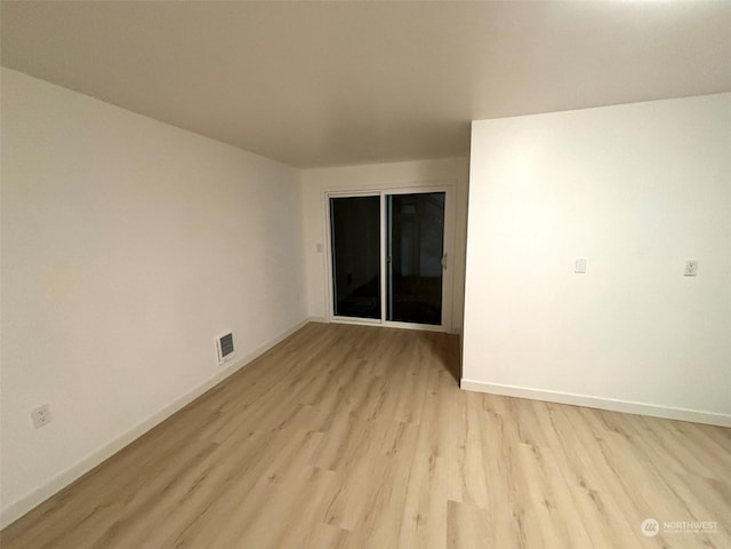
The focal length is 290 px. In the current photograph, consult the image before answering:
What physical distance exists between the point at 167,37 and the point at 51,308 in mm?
1566

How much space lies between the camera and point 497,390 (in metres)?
2.59

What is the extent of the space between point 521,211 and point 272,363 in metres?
2.89

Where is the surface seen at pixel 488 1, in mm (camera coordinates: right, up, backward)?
(454, 1008, -1063)

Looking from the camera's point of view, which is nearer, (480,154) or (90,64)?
(90,64)

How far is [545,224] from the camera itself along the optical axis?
7.49 feet

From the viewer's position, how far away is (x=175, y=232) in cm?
234

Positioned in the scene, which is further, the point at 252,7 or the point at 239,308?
the point at 239,308

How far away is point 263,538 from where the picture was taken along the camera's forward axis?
1.41 m

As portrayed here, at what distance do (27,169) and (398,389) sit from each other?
288 centimetres

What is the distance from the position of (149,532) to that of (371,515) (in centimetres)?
112

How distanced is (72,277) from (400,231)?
337 centimetres

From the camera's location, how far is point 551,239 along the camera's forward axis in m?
2.29

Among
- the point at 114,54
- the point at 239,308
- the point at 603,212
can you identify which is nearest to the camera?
the point at 114,54

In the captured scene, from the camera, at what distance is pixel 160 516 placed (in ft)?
5.00

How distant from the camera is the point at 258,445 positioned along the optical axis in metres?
2.02

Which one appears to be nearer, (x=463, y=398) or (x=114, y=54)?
(x=114, y=54)

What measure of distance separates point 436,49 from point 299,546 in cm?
243

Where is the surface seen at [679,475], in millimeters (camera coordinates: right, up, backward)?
(1882, -1203, -1725)

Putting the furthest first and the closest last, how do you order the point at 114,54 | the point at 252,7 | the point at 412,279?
1. the point at 412,279
2. the point at 114,54
3. the point at 252,7

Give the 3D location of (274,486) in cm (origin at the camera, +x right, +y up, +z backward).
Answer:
(-53, -125, -169)

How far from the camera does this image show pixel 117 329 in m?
1.95

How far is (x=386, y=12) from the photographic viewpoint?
1.10 meters
